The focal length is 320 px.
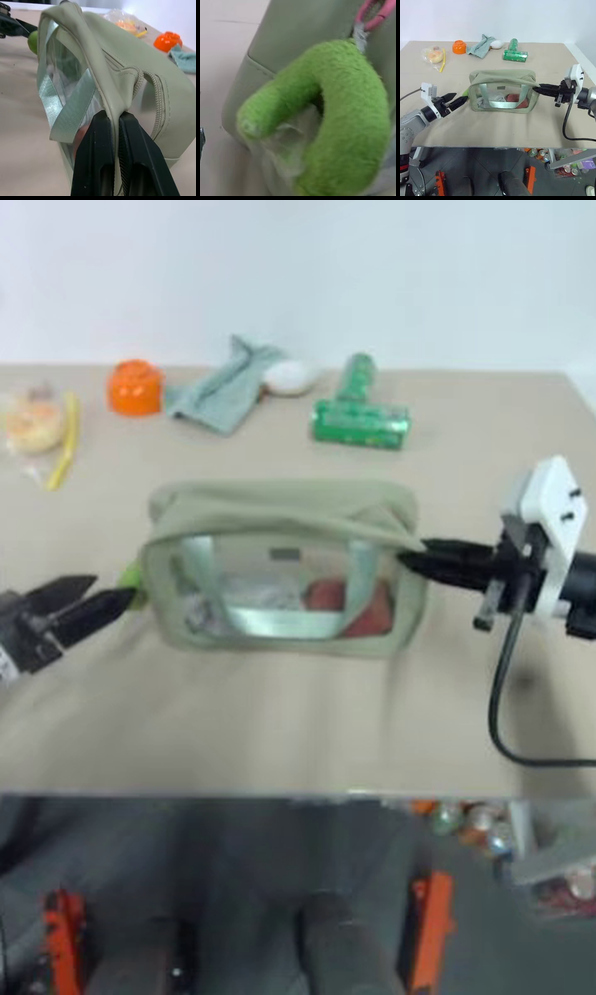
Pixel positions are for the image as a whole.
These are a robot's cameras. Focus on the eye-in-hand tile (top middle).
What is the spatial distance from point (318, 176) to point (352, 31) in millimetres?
59

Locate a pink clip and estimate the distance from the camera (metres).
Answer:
(381, 2), 0.124 metres

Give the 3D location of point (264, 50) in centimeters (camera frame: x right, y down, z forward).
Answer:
(-1.6, -2.2, 15.3)

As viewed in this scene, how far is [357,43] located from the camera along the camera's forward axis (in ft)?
0.39

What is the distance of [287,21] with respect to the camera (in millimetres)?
145

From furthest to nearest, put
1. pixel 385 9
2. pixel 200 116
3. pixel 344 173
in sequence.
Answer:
pixel 200 116 → pixel 385 9 → pixel 344 173

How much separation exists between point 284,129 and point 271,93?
0.01 metres

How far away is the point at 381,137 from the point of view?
0.09m

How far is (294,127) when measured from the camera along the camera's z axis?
11.2 centimetres

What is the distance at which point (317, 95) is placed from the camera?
4.32 inches

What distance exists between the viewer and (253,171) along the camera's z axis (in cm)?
19.0

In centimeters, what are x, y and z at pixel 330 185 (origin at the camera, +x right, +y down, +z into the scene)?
(0.9, 2.5, 9.0)

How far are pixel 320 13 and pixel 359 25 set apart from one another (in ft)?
0.07

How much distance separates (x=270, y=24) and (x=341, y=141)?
3.10 inches

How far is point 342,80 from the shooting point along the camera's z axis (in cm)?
9.9

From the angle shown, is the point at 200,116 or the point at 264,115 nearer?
the point at 264,115

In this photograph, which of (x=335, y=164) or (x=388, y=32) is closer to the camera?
(x=335, y=164)

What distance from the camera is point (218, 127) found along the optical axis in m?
0.21
